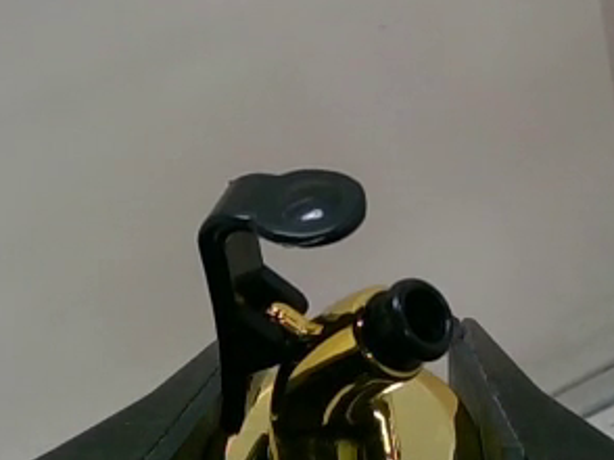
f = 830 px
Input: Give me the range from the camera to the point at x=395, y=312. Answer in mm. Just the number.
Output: 97
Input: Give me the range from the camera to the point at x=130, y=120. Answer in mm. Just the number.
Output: 392
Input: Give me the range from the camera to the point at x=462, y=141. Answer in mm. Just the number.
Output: 452
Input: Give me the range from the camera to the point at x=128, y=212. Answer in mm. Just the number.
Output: 424
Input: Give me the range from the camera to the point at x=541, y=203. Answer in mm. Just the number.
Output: 503
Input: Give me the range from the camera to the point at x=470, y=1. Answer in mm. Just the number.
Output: 397
